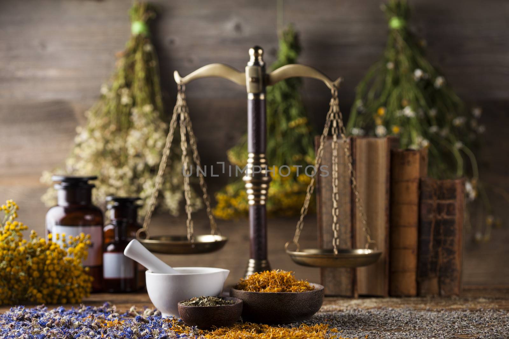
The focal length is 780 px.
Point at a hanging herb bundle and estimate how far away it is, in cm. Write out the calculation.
Location: (278, 145)
Opposite edges: (268, 213), (296, 33)
Size in the image = √((296 - 268)² + (213 - 33)²) = 182 px
Actual size ≈ 32.7 cm
Distance from the camera = focal length · actual size / size in the image = 780 · 32.7 / 182 = 140.1 cm
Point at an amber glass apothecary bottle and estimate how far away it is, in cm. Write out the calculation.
Location: (78, 219)
Opposite edges: (63, 175), (101, 290)
Size in the image = √((101 - 63)² + (290 - 175)²) = 121 px
Actual size ≈ 19.3 cm
Distance from the camera = focal length · actual size / size in the image = 780 · 19.3 / 121 = 124.4 cm
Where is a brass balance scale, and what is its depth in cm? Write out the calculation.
Location: (256, 174)
Opposite edges: (210, 64), (299, 264)
Size in the image = √((299 - 210)² + (264 - 64)²) = 219 px
Actual size ≈ 32.6 cm
Distance from the camera = focal length · actual size / size in the image = 780 · 32.6 / 219 = 116.1 cm
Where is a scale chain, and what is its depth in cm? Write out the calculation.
Location: (335, 132)
Opposite edges: (334, 252), (335, 87)
Size in the image = √((335 - 334)² + (252 - 87)²) = 165 px
Actual size ≈ 24.6 cm
Distance from the camera = focal length · actual size / size in the image = 780 · 24.6 / 165 = 116.3 cm
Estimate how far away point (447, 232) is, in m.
1.20
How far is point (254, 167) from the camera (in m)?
1.16
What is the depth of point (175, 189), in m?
1.43
